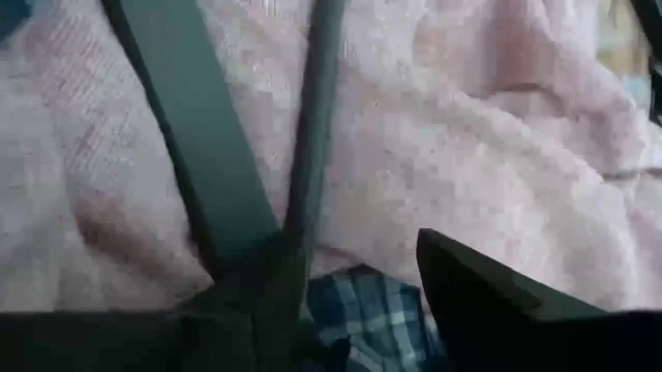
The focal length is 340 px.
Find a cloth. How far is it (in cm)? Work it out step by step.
Location: (366, 308)
Edge pixels: (323, 341), (421, 308)
Span in pixels = √((421 − 323)² + (341 − 308)²) = 103 px
Physical span ≈ 3.6 cm
Distance = focal length × physical span ÷ span in pixels = 340 × 3.6 ÷ 103 = 11.9 cm
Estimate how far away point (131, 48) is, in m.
0.085
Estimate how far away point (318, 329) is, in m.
0.104
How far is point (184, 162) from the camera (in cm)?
8.8
